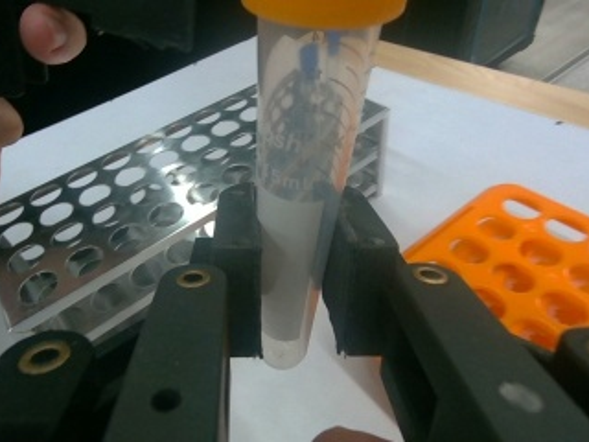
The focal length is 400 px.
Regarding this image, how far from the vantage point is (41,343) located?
0.187 ft

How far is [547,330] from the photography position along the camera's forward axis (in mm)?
174

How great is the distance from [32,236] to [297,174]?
19.3 centimetres

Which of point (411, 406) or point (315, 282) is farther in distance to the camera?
point (315, 282)

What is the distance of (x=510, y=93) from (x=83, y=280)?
447mm

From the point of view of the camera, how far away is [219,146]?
0.248 m

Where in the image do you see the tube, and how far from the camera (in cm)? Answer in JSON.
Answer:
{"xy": [302, 185], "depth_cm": 7.2}

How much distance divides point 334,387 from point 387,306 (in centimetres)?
14.6

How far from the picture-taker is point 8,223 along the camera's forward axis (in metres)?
0.211

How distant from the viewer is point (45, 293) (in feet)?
0.576

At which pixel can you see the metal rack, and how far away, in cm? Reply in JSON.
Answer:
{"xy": [146, 221], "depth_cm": 20.5}

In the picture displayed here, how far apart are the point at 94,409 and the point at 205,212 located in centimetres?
15.5

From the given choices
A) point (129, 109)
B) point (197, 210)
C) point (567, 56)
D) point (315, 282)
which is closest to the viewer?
point (315, 282)

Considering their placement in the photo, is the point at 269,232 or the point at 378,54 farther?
the point at 378,54

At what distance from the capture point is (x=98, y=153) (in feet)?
1.265

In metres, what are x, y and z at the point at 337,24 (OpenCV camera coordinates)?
(0.006, -0.026, 0.053)

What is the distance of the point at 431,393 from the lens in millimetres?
68

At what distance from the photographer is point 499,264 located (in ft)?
0.658

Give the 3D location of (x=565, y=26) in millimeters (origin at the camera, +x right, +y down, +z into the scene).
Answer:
(1342, -967, 2106)
